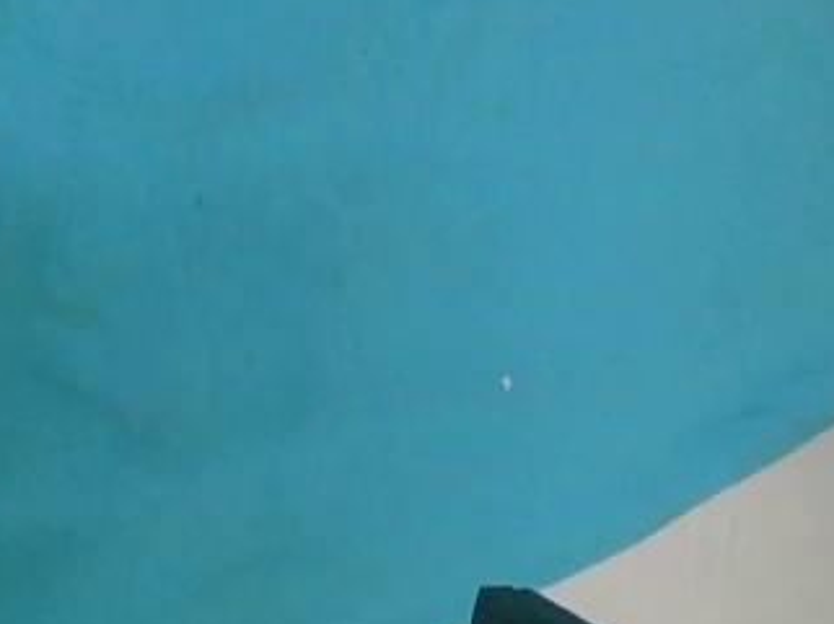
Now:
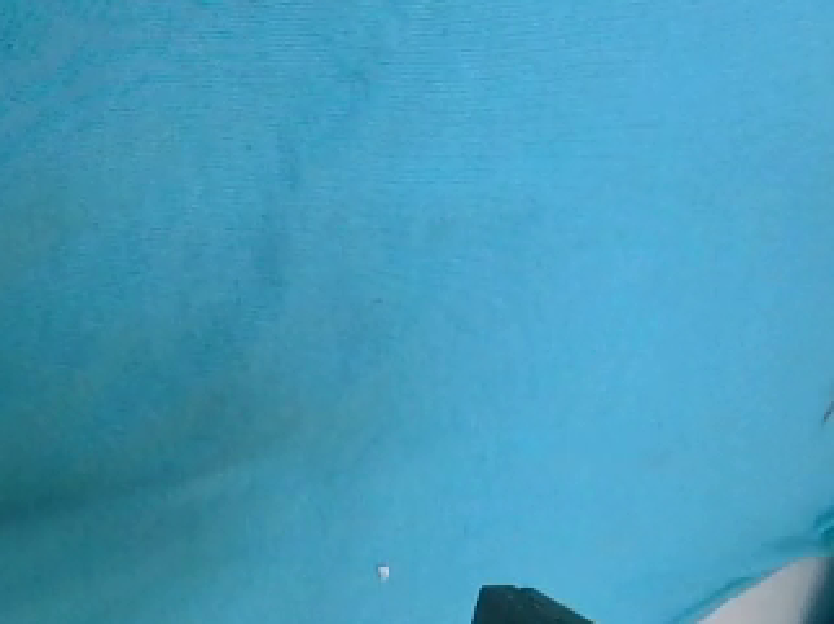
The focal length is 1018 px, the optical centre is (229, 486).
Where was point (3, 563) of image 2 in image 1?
[216, 346]
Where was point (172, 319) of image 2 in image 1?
[320, 172]
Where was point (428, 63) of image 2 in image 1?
out of view
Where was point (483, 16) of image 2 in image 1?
out of view
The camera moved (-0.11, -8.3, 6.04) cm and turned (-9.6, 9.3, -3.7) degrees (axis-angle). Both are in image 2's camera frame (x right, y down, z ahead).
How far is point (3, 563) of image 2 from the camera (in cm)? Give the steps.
Match in image 1: (216, 346)
Lens distortion: small
Without the rotation = (216, 346) rotated by (9.6, -9.3, 3.7) degrees = (60, 156)
Disparity in y = 156 - 563 = -407 px
Pixels from centre = 156 - 486 = -330 px
Depth = (focal length × move down - pixels from centre × move ahead) / disparity = (1018 × (-8.3) - (-330) × 6.04) / (-407) = (-8449.4 - (-1993.2)) / (-407) = -6456.2 / (-407) = 15.9 cm
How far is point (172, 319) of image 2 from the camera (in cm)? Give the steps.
Match in image 1: (320, 172)
Lens distortion: small
Without the rotation = (320, 172) rotated by (9.6, -9.3, 3.7) degrees = (182, -24)
Disparity in y = -24 - 319 = -343 px
Pixels from centre = -24 - 486 = -510 px
Depth = (focal length × move down - pixels from centre × move ahead) / disparity = (1018 × (-8.3) - (-510) × 6.04) / (-343) = (-8449.4 - (-3080.4)) / (-343) = -5369 / (-343) = 15.7 cm
